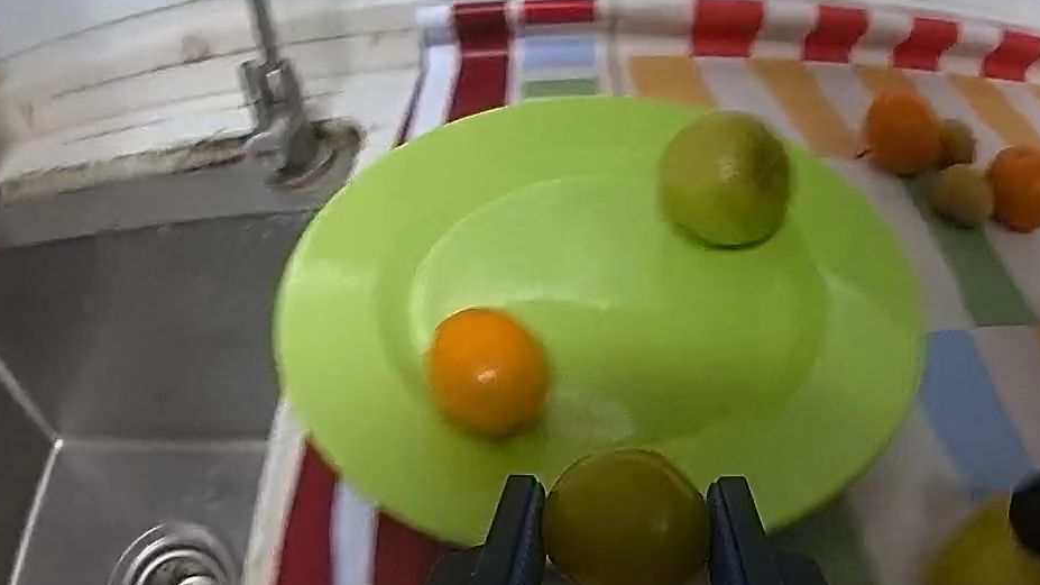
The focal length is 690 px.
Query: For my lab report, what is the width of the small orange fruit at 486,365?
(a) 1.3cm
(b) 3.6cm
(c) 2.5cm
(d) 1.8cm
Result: (b) 3.6cm
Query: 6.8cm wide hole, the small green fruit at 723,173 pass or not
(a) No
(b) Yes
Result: (b) Yes
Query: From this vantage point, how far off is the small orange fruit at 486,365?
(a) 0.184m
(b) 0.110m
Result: (a) 0.184m
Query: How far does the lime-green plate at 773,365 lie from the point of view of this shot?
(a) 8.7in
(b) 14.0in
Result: (a) 8.7in
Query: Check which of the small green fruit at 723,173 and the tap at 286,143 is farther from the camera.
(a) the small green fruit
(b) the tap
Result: (b) the tap
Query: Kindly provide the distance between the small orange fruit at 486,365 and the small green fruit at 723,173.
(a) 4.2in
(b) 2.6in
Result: (a) 4.2in
